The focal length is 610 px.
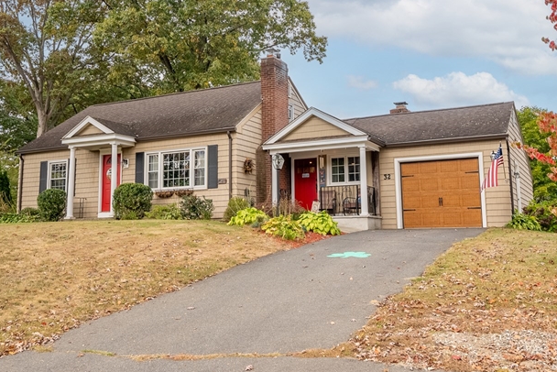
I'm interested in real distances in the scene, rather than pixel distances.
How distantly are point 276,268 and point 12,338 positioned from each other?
17.4ft

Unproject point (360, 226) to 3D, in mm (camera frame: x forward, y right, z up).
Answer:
(18065, 2397, -1182)

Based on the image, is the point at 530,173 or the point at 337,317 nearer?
the point at 337,317

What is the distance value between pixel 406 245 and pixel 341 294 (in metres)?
5.00

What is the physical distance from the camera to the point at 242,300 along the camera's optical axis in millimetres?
9342

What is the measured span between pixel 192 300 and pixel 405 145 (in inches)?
449

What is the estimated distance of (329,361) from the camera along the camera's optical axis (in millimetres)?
6352

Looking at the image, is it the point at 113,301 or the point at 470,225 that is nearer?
the point at 113,301

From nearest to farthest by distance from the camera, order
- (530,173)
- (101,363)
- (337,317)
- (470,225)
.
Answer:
(101,363), (337,317), (470,225), (530,173)

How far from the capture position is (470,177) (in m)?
18.3

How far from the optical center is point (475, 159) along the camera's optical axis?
1820 cm

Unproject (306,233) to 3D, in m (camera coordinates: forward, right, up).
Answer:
(16.08, 0.72, -1.22)

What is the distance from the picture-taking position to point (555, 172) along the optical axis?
976cm

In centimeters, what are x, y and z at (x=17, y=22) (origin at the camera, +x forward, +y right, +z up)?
(2945, -1286, 806)

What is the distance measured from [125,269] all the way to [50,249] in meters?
2.47

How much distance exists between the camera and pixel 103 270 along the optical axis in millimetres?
11039

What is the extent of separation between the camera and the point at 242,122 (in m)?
19.2

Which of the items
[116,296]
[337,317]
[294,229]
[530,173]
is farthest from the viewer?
[530,173]

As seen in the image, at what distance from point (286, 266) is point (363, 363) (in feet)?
19.1

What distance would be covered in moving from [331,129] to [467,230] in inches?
194

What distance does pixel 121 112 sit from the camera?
24089 millimetres

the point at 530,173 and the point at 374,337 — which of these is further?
the point at 530,173

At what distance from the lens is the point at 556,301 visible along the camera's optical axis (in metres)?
8.80
